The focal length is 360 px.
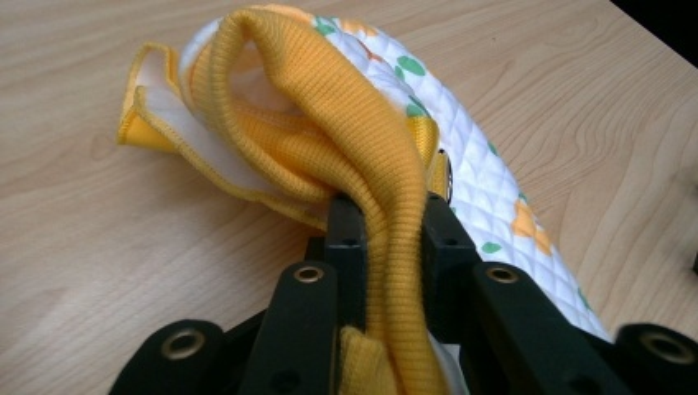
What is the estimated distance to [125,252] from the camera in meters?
0.15

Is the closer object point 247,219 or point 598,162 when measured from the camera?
point 247,219

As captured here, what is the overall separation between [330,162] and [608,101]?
264 mm

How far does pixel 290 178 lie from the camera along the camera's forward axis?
0.10 m

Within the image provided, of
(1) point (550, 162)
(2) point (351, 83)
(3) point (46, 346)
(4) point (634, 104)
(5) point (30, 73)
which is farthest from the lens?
(4) point (634, 104)

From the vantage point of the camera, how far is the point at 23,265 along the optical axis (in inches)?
5.57

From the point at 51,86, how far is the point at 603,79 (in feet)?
1.18

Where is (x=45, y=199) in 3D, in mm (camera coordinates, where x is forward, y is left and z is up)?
(154, 132, -1)

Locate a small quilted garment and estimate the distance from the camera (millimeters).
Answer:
(484, 175), 134 millimeters

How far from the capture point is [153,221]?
15.9 centimetres

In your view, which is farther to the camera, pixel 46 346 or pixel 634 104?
pixel 634 104

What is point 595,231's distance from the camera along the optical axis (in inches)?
7.99

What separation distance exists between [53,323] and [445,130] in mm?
166

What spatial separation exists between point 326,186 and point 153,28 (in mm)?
183

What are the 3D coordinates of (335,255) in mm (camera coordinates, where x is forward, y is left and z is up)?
(75, 3, -12)

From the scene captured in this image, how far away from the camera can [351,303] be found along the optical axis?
0.08 m

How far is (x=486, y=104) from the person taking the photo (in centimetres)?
23.3

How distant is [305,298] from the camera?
0.06 m
